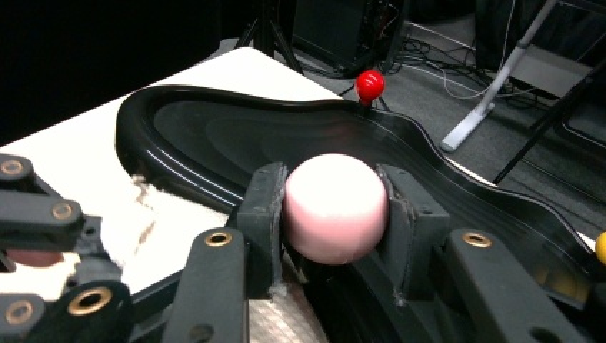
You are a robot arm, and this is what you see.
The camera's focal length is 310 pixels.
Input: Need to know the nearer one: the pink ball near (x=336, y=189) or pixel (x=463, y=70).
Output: It's the pink ball near (x=336, y=189).
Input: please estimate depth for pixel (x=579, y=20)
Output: Looks like 147.2 cm.
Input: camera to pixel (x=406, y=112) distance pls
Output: Depth: 157.9 cm.
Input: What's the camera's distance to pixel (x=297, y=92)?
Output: 54.6 cm, roughly.
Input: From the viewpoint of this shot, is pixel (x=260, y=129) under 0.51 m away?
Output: Yes
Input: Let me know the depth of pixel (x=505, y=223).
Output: Pixel (x=505, y=223) sits about 27.2 cm away.
